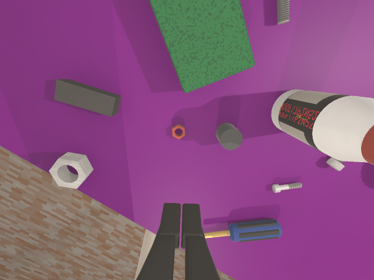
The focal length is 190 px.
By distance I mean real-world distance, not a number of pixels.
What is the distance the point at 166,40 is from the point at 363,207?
1.006ft

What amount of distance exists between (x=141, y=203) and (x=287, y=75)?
0.694ft

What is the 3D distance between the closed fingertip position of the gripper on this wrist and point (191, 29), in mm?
127

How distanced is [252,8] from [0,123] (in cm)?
26.6

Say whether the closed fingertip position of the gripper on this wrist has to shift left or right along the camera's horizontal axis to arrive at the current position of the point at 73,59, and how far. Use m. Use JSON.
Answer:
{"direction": "left", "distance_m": 0.101}

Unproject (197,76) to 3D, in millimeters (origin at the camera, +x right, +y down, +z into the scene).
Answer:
(8, -51, 152)

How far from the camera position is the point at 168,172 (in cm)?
21.3

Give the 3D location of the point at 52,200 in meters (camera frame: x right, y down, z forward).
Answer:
(-0.715, 0.322, 0.999)

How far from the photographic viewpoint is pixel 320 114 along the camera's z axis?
0.13m

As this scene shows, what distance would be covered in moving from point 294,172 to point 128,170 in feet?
0.63

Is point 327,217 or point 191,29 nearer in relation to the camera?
point 191,29

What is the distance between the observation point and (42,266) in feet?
3.76

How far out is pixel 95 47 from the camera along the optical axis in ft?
0.56

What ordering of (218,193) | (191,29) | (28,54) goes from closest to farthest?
(191,29), (28,54), (218,193)

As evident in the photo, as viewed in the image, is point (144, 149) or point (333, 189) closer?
point (144, 149)

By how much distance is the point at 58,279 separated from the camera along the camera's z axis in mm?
1187

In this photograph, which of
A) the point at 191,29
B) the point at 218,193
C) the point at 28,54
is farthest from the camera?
the point at 218,193

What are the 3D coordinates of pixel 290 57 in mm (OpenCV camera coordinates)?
(99, -79, 178)

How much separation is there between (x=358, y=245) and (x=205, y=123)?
28.0 centimetres

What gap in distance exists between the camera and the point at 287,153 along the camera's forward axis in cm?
21.1

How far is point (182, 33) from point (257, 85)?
8.9 cm

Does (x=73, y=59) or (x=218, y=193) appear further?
(x=218, y=193)

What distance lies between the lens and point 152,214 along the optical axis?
0.23m

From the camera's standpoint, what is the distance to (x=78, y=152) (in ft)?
0.66

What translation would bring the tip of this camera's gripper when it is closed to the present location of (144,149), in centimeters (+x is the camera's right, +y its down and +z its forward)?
(-4.4, -2.4, 11.1)

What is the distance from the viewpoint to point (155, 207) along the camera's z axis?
22.8 cm

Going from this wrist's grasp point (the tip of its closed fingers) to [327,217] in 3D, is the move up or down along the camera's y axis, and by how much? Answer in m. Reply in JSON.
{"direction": "down", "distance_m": 0.066}
